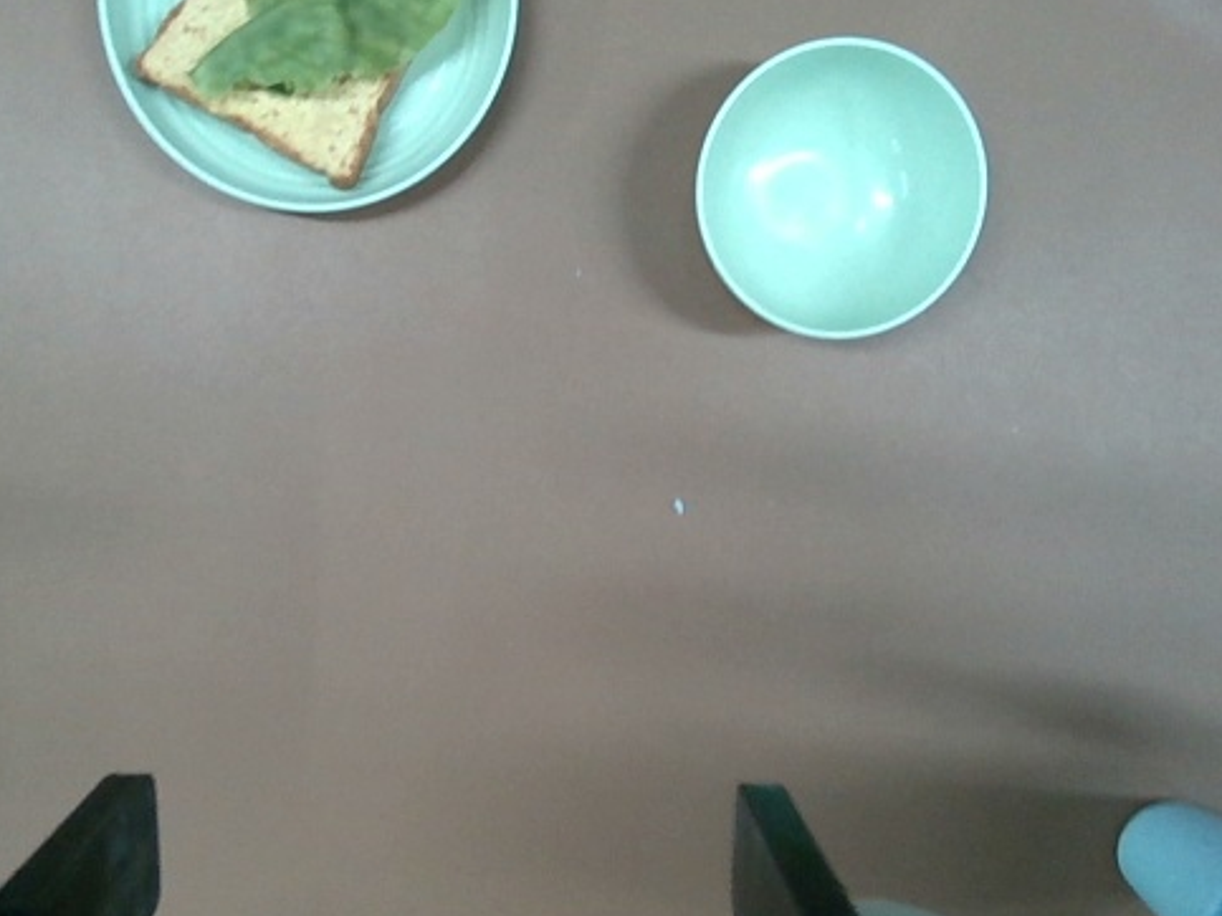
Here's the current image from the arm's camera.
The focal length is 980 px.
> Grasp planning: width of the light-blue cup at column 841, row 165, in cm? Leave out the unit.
13.4
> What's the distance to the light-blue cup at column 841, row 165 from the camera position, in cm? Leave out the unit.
48.7
